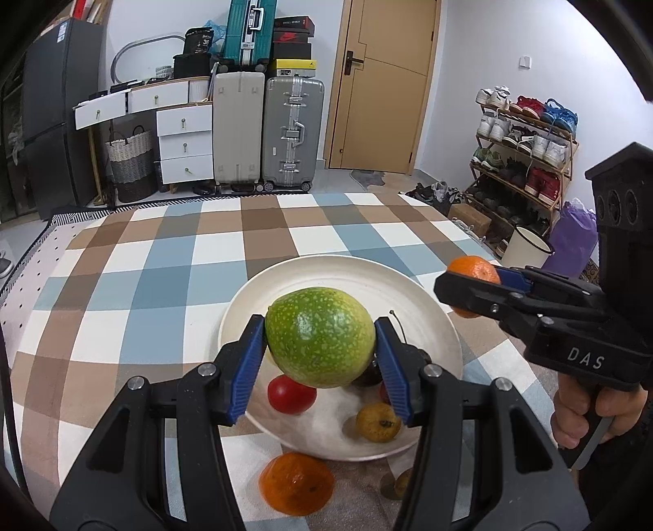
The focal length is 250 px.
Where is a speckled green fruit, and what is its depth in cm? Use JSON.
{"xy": [320, 334], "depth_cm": 9.6}
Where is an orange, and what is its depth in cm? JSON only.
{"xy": [470, 266], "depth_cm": 13.4}
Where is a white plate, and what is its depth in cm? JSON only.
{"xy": [323, 432], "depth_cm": 14.0}
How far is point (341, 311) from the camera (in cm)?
10.3
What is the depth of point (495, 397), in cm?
5.7
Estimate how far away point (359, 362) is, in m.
0.10
